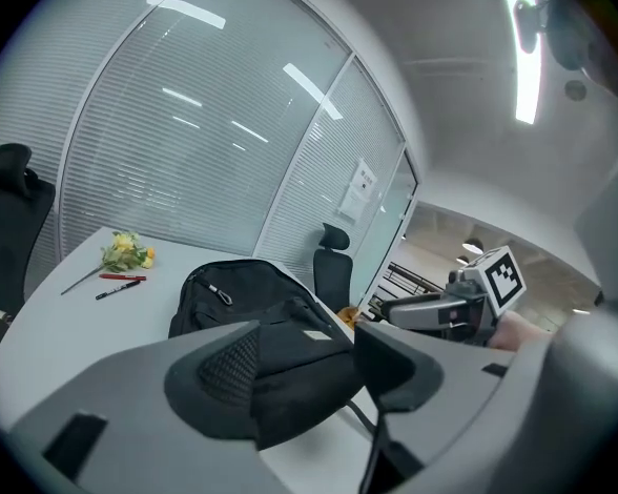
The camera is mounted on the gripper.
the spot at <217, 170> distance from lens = 63.4 cm
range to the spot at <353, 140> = 102.7 cm
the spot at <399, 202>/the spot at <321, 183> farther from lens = the spot at <399, 202>
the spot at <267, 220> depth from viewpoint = 88.8 cm
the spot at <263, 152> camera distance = 72.3 cm
